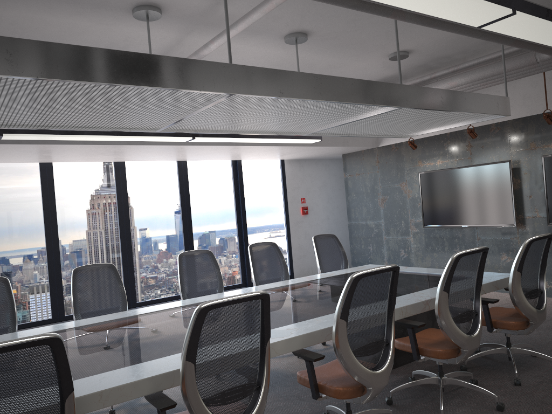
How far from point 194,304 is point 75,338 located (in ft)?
3.79

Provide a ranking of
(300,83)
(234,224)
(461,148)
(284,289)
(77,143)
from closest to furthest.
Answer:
1. (300,83)
2. (284,289)
3. (77,143)
4. (461,148)
5. (234,224)

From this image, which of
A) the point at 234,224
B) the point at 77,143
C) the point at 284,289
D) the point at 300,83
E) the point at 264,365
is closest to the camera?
the point at 264,365

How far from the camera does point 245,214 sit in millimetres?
9456

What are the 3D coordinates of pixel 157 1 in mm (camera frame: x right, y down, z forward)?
(-987, -1716, 3989)

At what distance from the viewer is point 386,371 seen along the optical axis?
2840 mm

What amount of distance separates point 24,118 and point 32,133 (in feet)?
5.01

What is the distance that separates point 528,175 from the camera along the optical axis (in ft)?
22.2

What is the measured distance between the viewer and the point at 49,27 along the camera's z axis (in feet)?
14.2

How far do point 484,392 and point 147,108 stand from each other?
3119 millimetres

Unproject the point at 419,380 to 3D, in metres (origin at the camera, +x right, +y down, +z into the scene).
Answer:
(1.08, 1.30, 3.60)

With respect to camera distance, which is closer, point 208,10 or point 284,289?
point 208,10

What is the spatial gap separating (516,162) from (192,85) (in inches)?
222

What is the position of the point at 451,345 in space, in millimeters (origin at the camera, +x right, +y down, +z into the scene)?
(1269, 1000, 3457)

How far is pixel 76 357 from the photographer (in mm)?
2888

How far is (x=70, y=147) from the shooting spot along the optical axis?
20.0ft

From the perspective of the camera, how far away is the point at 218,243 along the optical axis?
30.1 ft

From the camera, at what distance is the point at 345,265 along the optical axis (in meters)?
6.10

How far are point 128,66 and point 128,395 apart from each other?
5.71 feet

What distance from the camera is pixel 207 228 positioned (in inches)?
357

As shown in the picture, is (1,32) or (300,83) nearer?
(300,83)

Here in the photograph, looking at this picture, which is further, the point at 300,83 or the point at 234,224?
the point at 234,224

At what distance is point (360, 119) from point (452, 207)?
3940 millimetres
